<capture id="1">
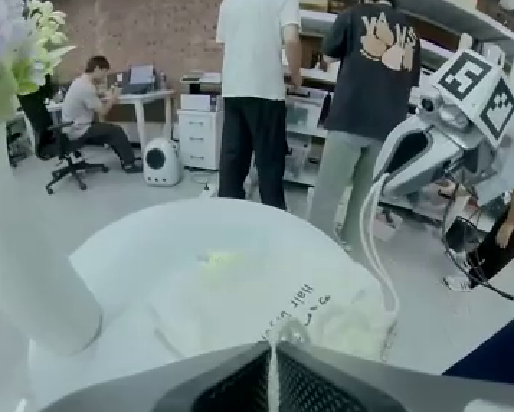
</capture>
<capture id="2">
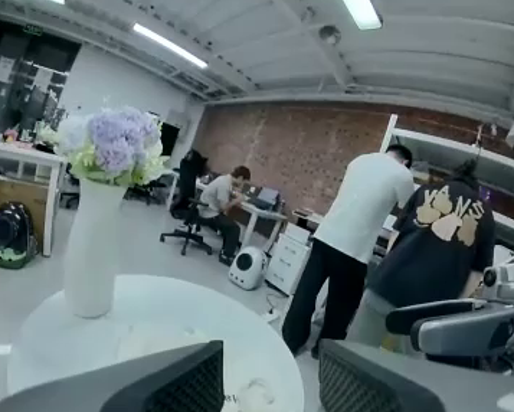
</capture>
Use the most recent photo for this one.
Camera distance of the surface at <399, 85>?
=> I'd estimate 2343 mm.
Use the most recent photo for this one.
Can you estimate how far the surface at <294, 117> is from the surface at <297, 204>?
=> 1399 mm
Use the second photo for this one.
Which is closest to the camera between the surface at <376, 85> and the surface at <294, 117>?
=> The surface at <376, 85>, I think.
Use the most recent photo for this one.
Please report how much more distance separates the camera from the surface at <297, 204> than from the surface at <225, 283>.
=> It's 829 mm farther away.
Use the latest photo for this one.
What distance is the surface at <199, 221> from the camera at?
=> Roughly 2503 mm from the viewpoint.
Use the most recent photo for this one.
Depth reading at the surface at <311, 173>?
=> 2827 mm.
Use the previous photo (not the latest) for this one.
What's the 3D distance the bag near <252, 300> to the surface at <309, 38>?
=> About 1842 mm apart.
